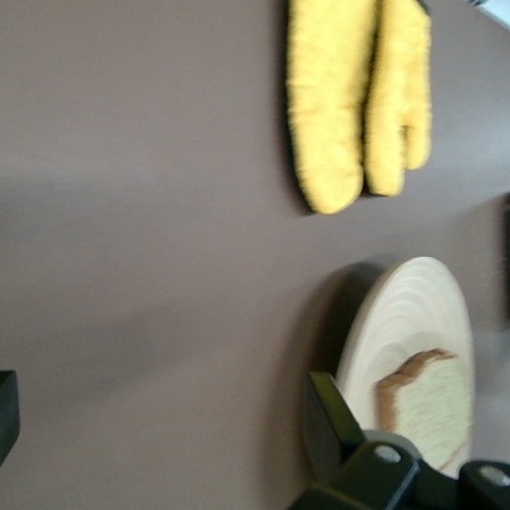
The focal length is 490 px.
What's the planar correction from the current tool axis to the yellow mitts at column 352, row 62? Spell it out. Right six inches, up seven inches
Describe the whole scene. A pair of yellow mitts lies on a plain grey-brown surface. Nearby, a slice of bread with a brown crust sits on a pale plate. Dark gripper parts show at the bottom and left edges of the slightly blurry photo.
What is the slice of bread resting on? A pale plate
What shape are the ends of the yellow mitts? The ends of the yellow mitts are rounded.
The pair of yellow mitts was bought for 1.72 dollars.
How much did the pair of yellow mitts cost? The pair of yellow mitts cost 1.72 dollars.
